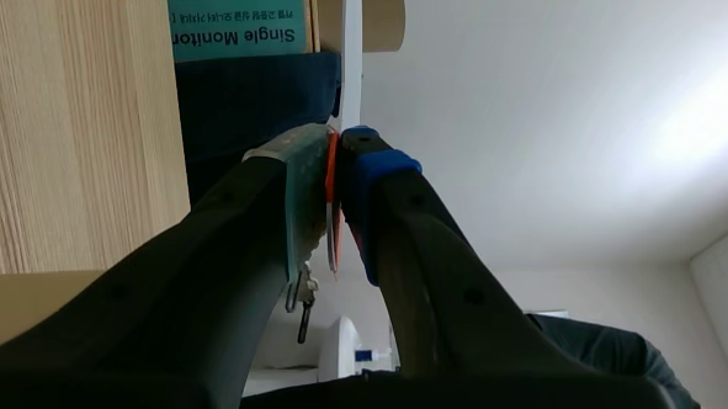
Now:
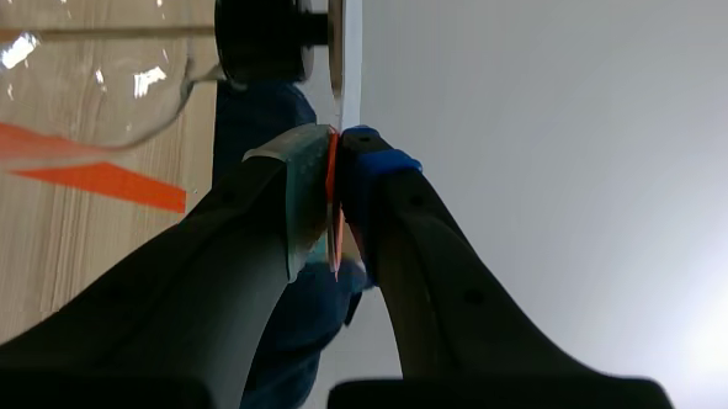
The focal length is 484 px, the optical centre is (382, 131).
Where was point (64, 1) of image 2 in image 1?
out of view
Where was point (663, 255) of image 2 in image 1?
[659, 46]
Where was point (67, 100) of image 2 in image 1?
out of view
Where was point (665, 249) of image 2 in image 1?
[663, 40]
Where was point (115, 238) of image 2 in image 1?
[33, 25]
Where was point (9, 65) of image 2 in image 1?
out of view
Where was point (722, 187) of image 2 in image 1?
out of view
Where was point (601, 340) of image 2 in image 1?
[583, 127]
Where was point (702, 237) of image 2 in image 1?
[703, 27]
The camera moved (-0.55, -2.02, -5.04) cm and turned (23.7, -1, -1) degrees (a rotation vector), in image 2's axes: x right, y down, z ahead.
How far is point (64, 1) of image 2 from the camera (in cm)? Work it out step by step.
Same point in image 1: out of view, so can't triangulate
Depth by eye ≈ 24.9 cm
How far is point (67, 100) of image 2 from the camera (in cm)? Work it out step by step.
Same point in image 1: out of view, so can't triangulate
Depth by eye ≈ 24.6 cm
